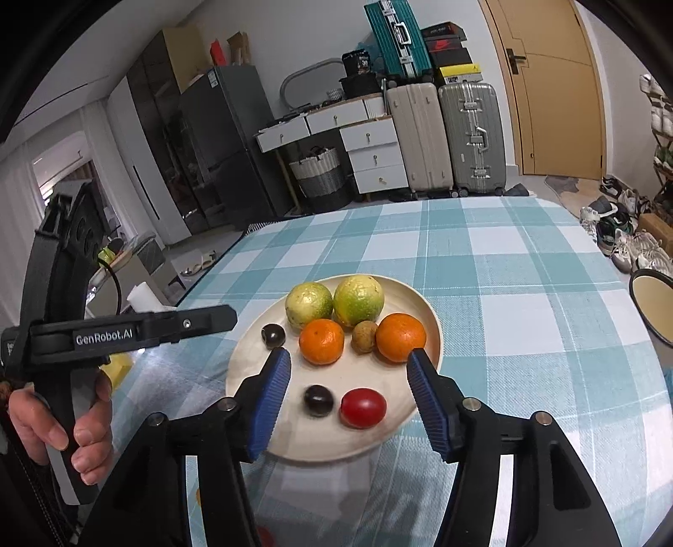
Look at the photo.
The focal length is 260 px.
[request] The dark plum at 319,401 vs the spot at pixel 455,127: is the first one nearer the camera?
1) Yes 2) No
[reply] 1
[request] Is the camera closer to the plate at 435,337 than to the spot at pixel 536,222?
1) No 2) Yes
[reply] 2
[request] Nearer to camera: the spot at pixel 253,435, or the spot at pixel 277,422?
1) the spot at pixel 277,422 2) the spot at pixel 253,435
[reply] 2
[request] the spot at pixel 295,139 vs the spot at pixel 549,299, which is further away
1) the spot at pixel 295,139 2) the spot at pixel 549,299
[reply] 1
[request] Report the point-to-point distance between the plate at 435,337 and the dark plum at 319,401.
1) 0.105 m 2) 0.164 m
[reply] 1
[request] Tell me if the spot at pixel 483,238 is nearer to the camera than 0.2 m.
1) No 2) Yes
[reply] 1
